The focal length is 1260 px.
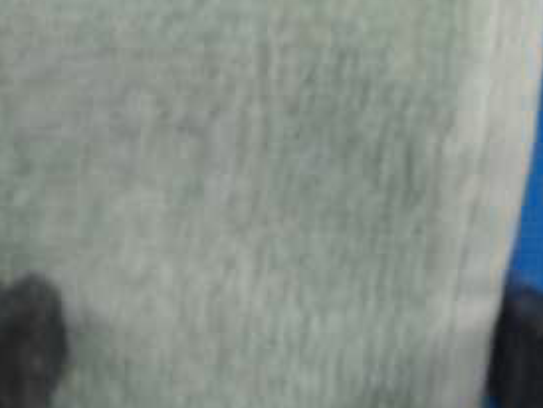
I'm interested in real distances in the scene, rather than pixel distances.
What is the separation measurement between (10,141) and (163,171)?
0.020 metres

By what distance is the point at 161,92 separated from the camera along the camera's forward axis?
0.157 m

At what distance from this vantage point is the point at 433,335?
0.159 m

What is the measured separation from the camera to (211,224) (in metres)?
0.161

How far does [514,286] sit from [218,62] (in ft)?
0.150

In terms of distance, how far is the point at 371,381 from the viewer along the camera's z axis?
0.528 ft

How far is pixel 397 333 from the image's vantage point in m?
0.159

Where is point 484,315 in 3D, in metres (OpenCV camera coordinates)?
(0.027, 0.014, 0.158)

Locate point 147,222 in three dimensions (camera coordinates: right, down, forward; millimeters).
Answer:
(-16, 2, 162)

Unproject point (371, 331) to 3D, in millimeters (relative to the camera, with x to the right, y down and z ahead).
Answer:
(13, 16, 159)

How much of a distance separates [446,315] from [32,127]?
58mm

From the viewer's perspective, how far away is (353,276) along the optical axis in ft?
0.521

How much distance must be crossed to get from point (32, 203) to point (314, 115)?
1.52 inches

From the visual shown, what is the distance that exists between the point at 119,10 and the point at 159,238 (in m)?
0.029

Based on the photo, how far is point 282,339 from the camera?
0.529 feet

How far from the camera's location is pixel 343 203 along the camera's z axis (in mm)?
158

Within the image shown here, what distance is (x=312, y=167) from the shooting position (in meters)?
0.157

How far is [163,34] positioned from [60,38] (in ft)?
0.043
